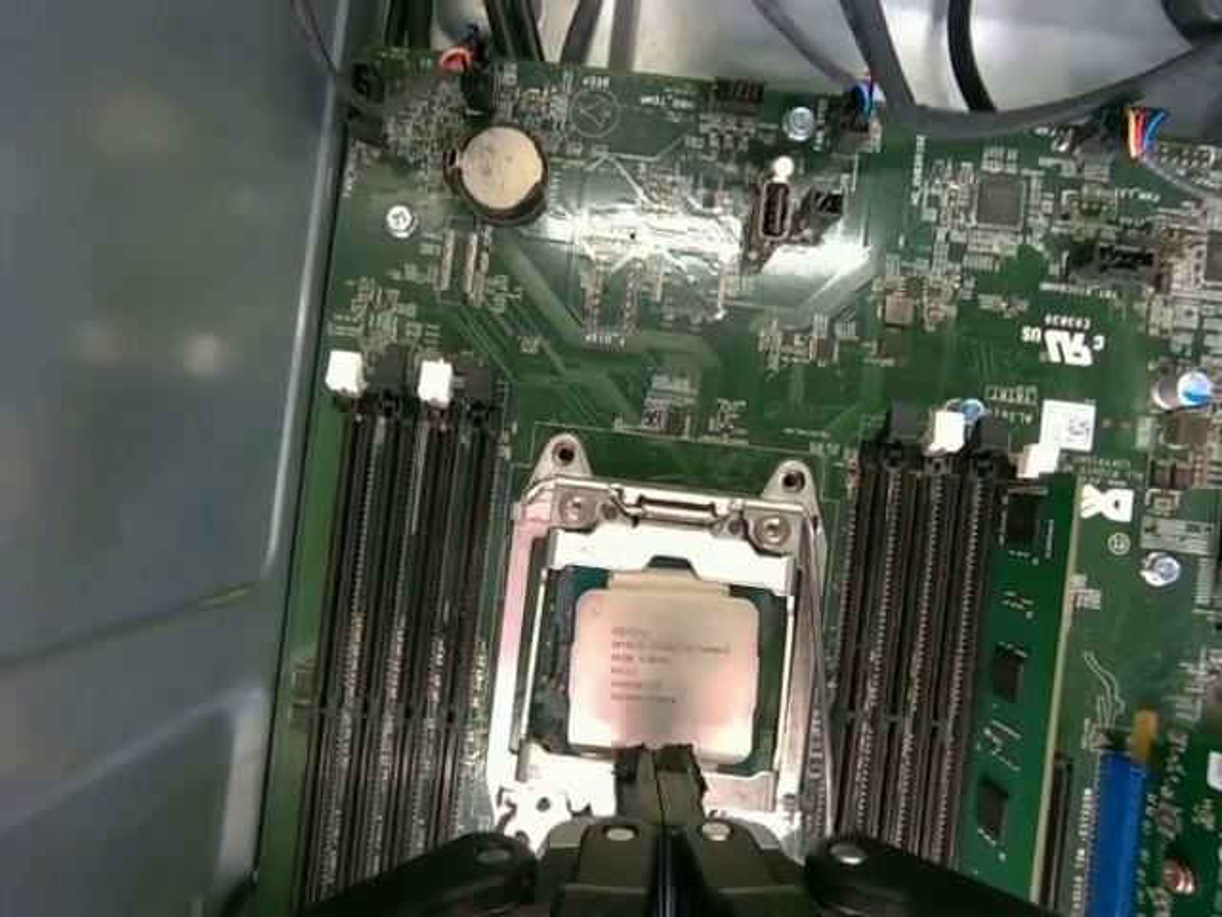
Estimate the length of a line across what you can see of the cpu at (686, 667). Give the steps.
Real size ~ 4.3 cm
Edge pixels: (572, 655), (758, 675)
Size in pixels = sqrt((758 - 572)**2 + (675 - 655)**2) = 187 px
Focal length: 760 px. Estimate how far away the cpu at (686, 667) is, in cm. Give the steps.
Depth = focal length * real size / size in pixels = 760 * 4.3 / 187 = 17.5 cm
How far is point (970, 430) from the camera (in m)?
0.18
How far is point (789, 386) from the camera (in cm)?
18.5
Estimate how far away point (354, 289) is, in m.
0.18
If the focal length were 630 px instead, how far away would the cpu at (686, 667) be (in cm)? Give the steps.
Depth = focal length * real size / size in pixels = 630 * 4.3 / 187 = 14.5 cm
